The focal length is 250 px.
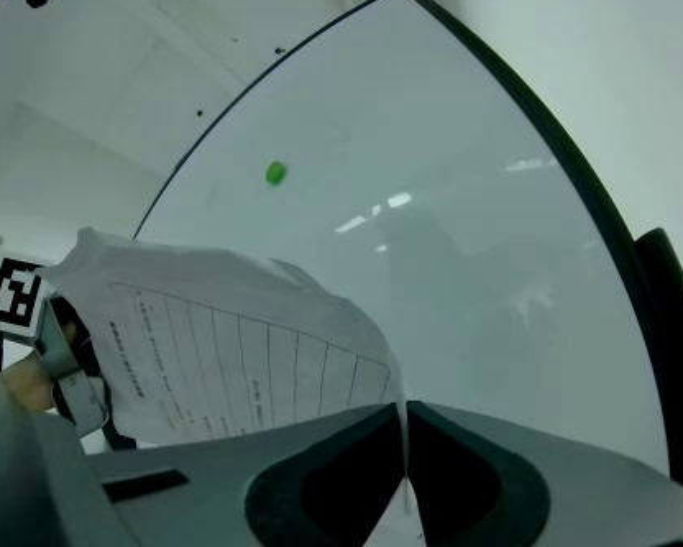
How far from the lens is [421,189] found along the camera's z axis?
7.52 inches

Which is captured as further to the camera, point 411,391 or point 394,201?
point 394,201

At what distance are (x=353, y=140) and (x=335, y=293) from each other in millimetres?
162

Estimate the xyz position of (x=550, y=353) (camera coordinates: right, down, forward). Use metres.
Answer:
(0.126, 0.051, 0.113)

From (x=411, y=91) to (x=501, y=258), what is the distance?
204 mm

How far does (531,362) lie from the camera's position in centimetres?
11.9

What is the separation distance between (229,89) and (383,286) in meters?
2.720

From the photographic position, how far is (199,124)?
2.434m

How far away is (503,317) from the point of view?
136 mm

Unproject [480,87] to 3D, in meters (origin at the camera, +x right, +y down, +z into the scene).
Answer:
(0.118, -0.178, 0.177)

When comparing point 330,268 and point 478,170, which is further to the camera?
point 330,268

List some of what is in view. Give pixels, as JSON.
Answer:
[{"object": "printed sheet", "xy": [215, 342]}]

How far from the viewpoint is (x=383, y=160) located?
0.221 meters

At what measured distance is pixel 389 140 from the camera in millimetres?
222

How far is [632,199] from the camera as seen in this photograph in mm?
90

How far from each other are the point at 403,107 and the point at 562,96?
0.152 m

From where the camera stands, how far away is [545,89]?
5.44 inches

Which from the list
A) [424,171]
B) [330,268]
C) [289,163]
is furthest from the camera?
[289,163]
